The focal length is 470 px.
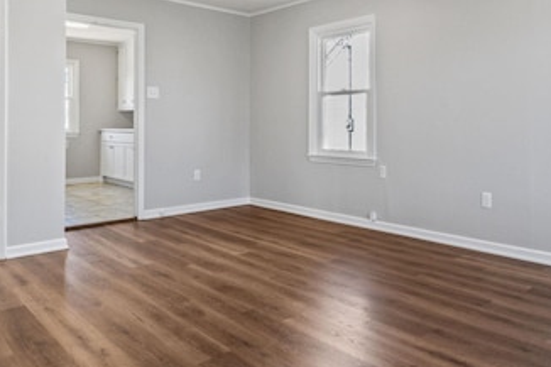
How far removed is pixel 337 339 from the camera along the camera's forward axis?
2.49m

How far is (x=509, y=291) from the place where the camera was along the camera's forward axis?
3.05 metres

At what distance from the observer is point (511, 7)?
3588 mm

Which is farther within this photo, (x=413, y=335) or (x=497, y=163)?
(x=497, y=163)

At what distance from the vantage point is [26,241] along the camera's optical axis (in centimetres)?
428

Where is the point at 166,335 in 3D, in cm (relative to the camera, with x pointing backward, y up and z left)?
(-262, -79, 56)

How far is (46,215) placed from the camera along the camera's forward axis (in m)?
4.36

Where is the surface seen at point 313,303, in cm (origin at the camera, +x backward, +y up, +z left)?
(-298, -74, -25)

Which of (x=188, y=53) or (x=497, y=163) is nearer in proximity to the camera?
(x=497, y=163)

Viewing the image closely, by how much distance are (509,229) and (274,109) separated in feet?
11.1

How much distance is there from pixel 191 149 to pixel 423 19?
3231 millimetres

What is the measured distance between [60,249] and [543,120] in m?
4.25

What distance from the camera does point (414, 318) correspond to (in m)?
2.70

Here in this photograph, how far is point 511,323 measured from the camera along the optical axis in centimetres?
258

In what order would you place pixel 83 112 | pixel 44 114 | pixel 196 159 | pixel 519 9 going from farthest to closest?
pixel 83 112 → pixel 196 159 → pixel 44 114 → pixel 519 9

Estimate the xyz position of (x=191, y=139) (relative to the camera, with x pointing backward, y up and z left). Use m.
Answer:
(-6.00, 0.58, 1.03)

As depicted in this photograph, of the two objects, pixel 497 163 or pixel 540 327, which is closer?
pixel 540 327

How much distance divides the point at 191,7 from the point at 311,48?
5.31ft

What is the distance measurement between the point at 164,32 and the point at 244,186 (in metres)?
2.28

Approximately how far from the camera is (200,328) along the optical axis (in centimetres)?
268

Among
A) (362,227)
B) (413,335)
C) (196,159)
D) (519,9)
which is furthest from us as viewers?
(196,159)

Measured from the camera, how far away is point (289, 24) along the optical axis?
579 centimetres

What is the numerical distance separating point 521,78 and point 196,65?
152 inches
